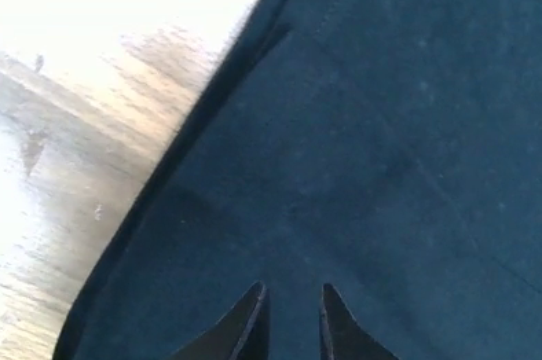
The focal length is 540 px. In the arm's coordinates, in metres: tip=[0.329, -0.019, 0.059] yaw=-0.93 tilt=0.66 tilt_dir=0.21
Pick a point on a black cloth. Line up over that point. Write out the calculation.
Black cloth: at (473, 116)
Going straight down, the gripper lands at: (256, 248)
Offset right in the image ≈ 0.083 m
Offset up in the image ≈ 0.044 m
Image right, in the arm's axes = (cos(yaw), sin(yaw)) = (cos(-0.93), sin(-0.93)) = (0.598, -0.802)
Image up, in the arm's axes = (-sin(yaw), cos(yaw)) = (0.802, 0.598)
Move = offset right × image right + offset up × image up = 0.083 × (0.598, -0.802) + 0.044 × (0.802, 0.598) = (0.085, -0.040) m
New position = tip + move = (0.329, -0.019) + (0.085, -0.040) = (0.414, -0.059) m
Length of the move = √(0.085² + (-0.040)²) = 0.094 m
Already lined up (within 0.02 m)? 0.094 ≥ 0.02, so no
